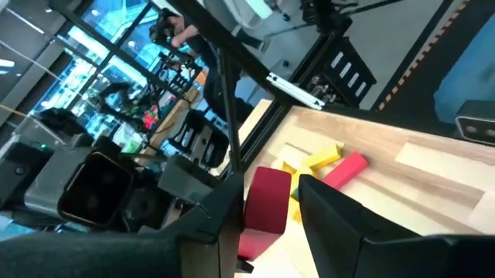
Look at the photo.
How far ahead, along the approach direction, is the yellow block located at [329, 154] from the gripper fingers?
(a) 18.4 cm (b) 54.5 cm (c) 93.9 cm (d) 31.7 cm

d

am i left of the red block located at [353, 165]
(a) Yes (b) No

a

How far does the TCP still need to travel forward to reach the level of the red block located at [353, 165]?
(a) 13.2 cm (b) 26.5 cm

b

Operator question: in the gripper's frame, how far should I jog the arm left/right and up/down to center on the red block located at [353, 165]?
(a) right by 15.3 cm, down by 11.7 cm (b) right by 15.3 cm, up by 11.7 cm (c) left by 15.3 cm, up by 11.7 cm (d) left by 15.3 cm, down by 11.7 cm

a

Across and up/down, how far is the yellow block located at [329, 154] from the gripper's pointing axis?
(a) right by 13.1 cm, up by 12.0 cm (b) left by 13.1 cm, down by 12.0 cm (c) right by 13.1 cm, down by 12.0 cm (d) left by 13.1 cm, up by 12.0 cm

c

